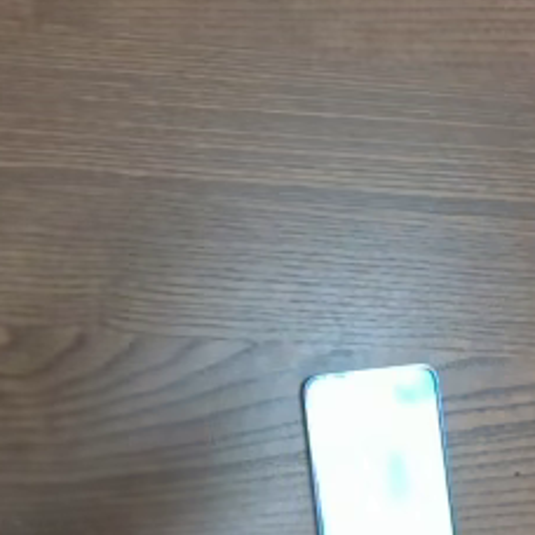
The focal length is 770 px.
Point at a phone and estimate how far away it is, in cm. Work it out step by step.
Position in the image: (376, 421)
Opposite edges: (318, 522), (449, 508)
Apparent size = sqrt((449 - 318)**2 + (522 - 508)**2) = 132 px
Actual size ~ 7.3 cm
Depth = focal length * actual size / apparent size = 770 * 7.3 / 132 = 42.6 cm
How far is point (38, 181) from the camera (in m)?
0.42
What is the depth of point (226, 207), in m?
0.43
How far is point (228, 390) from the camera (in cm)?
42.1
